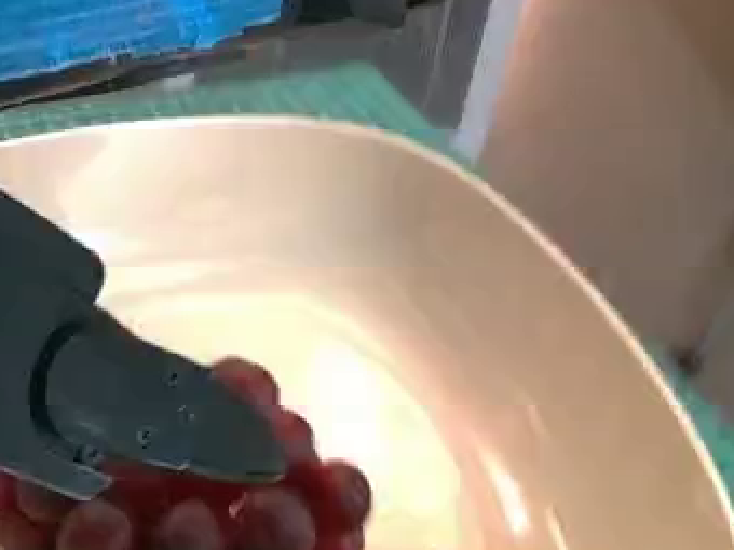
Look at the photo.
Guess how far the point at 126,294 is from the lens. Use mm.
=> 289
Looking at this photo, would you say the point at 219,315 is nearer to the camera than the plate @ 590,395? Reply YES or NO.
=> NO
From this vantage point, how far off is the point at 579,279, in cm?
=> 27
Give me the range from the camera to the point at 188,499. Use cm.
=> 19
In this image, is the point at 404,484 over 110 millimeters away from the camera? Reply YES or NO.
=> YES
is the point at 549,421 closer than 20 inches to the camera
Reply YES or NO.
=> YES
